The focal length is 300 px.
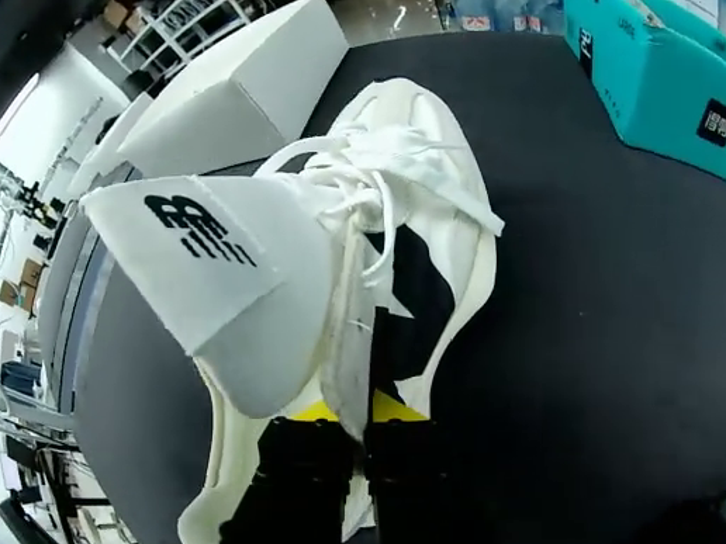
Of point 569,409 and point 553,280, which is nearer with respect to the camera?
point 569,409

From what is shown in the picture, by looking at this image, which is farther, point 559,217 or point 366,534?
point 559,217

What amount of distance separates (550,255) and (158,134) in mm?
522

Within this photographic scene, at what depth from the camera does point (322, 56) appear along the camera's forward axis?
1.247 feet

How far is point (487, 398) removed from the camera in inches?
7.05

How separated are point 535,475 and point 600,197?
23.5 centimetres

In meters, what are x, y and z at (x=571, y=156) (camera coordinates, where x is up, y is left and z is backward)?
(0.115, -0.205, -0.221)

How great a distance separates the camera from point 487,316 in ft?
0.662

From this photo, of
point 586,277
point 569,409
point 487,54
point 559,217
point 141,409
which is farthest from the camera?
point 487,54

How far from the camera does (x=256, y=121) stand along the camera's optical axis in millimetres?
309

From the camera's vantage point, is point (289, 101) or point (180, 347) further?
point (289, 101)

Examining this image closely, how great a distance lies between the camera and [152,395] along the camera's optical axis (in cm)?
30.0

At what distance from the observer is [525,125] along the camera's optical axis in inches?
9.95

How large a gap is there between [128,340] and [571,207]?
61.4cm

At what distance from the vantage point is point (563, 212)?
0.678ft

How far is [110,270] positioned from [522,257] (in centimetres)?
76.9

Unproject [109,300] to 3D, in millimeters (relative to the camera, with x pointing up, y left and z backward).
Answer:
(-54, 539, -453)

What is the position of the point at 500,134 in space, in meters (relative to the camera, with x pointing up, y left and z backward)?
(0.144, -0.142, -0.260)

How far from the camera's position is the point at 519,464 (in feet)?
0.494

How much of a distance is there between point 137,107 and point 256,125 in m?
1.129

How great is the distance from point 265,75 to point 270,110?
0.156 ft

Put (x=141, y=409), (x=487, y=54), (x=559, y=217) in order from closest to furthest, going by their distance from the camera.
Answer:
(x=559, y=217)
(x=141, y=409)
(x=487, y=54)

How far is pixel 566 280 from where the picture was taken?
0.187 metres
